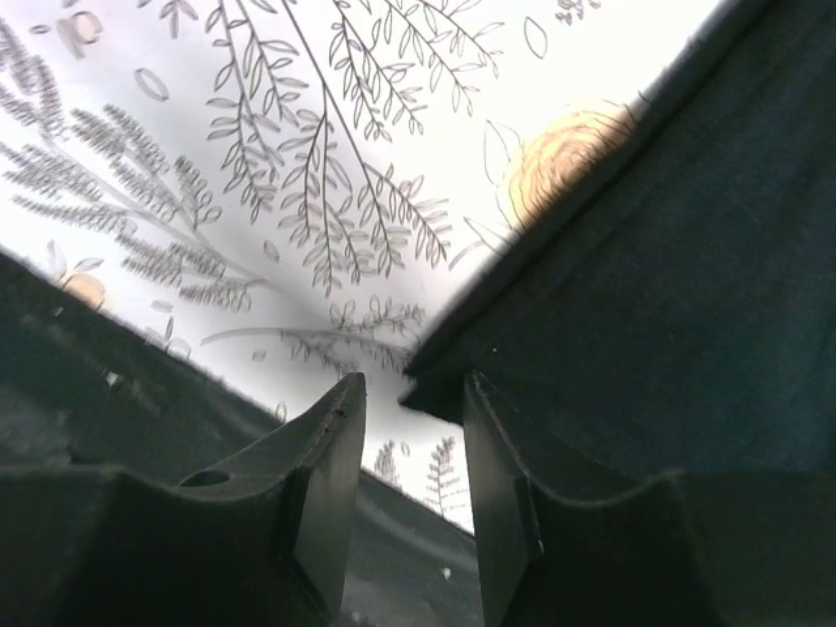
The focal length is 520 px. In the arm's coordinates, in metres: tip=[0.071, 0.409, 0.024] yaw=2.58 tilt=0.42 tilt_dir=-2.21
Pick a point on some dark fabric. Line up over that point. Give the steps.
Dark fabric: at (657, 320)
Going straight down, the gripper lands at: (413, 367)
Offset right in the picture ≈ 0.071 m
Offset up in the picture ≈ 0.016 m
Picture right, in the arm's axes = (cos(yaw), sin(yaw)) = (cos(2.58), sin(2.58)) = (-0.846, 0.533)
Picture up, in the arm's axes = (-sin(yaw), cos(yaw)) = (-0.533, -0.846)
Move = offset right × picture right + offset up × picture up = 0.071 × (-0.846, 0.533) + 0.016 × (-0.533, -0.846) = (-0.069, 0.024) m
New position = tip + move = (0.071, 0.409) + (-0.069, 0.024) = (0.002, 0.433) m
Distance to move = √((-0.069)² + 0.024²) = 0.073 m
Lined up before moving (within 0.02 m)? 0.073 ≥ 0.02, so no
